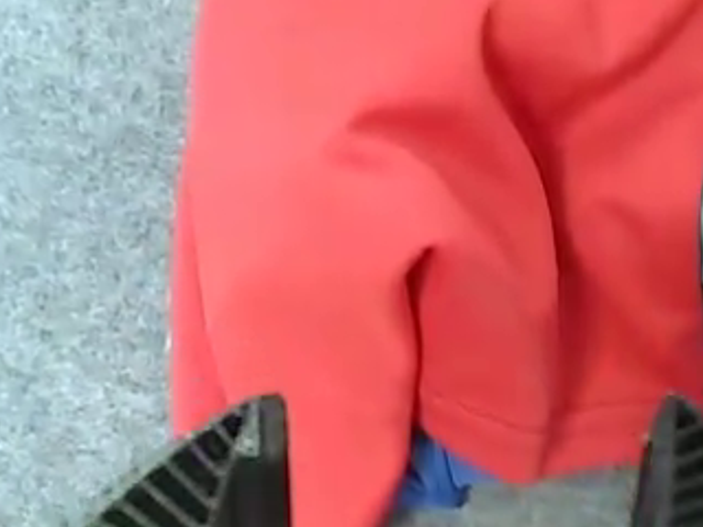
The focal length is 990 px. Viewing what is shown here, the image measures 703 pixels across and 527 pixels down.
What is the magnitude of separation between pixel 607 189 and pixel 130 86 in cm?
17.4

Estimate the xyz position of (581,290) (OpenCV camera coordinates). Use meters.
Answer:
(0.059, 0.007, 0.254)

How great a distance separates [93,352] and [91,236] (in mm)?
39

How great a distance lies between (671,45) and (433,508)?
0.146 m

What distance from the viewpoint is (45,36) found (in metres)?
0.351

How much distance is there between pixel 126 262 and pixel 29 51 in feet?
0.290

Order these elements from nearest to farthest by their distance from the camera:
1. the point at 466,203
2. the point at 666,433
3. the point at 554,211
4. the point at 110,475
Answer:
1. the point at 666,433
2. the point at 466,203
3. the point at 554,211
4. the point at 110,475

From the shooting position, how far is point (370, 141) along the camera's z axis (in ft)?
0.721

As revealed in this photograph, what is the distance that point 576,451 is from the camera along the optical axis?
267 mm

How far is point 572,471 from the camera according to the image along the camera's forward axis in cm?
27.0

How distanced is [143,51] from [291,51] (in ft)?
0.368

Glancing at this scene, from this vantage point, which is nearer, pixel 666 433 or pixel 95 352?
pixel 666 433

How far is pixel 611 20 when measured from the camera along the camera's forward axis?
0.235m

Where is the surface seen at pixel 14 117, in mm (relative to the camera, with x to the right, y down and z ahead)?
(-118, -51, 346)

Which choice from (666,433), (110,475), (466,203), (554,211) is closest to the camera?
(666,433)

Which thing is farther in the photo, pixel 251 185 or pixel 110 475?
pixel 110 475

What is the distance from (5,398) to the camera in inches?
12.67

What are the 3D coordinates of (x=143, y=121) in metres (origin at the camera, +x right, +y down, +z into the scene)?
(-0.071, -0.048, 0.337)

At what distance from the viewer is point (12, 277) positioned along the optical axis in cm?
33.1

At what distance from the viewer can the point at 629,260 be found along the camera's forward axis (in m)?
0.248

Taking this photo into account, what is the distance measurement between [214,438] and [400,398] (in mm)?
125

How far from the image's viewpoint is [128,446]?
0.312 metres

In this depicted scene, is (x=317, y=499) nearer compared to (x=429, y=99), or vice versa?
(x=429, y=99)
